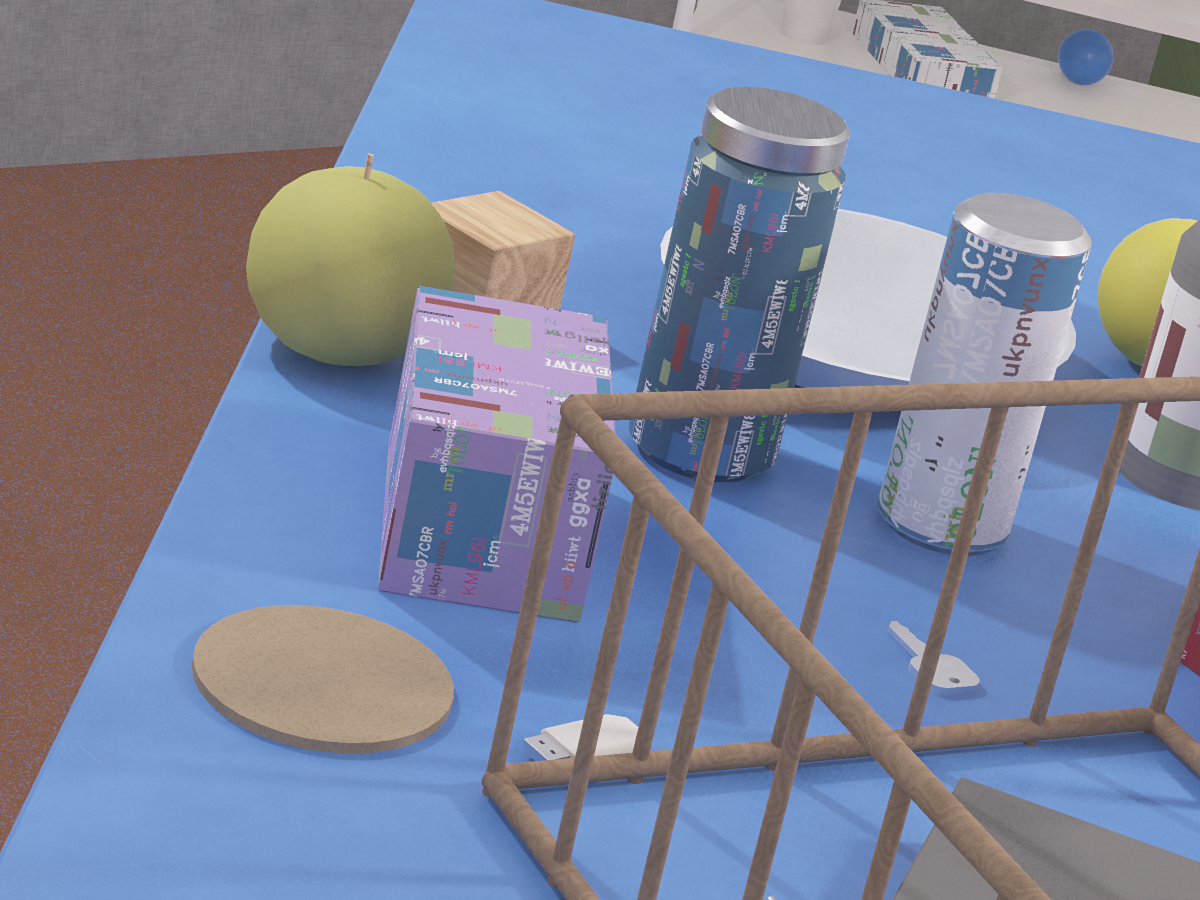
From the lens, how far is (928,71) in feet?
10.311

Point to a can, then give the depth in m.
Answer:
(984, 338), 1.198 m

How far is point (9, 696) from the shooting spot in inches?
105.55

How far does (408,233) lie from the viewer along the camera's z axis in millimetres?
1250

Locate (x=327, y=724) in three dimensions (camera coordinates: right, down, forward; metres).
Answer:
(-0.088, 0.089, 1.031)

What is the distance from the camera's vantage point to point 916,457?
4.030 ft

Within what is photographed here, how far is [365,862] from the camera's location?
3.187ft

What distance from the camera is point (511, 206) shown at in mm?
1349

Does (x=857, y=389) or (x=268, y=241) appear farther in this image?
(x=268, y=241)

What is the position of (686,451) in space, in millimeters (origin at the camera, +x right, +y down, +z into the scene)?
(34, 1, 1246)

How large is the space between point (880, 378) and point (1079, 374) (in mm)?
167

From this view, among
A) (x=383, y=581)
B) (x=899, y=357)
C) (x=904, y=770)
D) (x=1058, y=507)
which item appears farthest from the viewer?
(x=899, y=357)

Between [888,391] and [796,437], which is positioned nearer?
[888,391]

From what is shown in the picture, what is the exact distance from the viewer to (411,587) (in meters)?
1.124

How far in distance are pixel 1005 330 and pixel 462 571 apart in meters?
0.230

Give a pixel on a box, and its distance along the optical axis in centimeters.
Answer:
(491,453), 110.2 centimeters

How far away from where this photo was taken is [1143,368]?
133.1 cm

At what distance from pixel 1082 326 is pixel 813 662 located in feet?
2.213

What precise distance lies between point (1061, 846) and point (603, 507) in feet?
0.680
